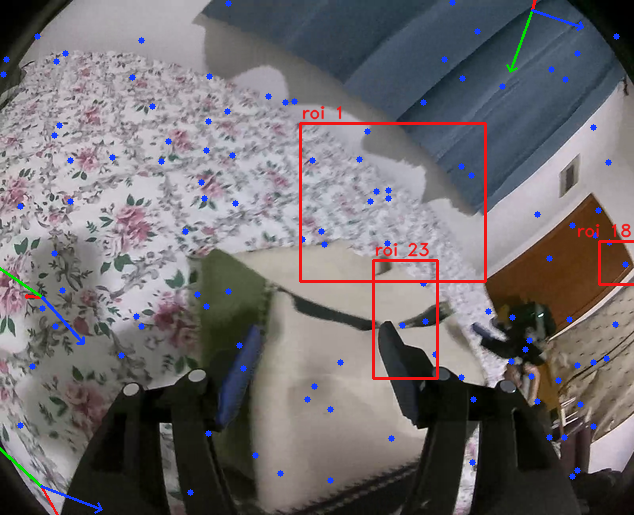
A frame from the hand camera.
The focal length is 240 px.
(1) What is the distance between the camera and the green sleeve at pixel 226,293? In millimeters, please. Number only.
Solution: 167
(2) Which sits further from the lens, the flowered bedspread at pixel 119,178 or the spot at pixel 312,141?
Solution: spot at pixel 312,141
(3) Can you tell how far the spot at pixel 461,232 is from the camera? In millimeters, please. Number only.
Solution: 1356
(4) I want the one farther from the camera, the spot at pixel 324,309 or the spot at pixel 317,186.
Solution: spot at pixel 317,186
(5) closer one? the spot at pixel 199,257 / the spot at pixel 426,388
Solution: spot at pixel 426,388
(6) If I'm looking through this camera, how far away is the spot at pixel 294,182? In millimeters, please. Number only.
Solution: 361
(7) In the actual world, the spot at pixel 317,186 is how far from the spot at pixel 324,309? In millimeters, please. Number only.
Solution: 244
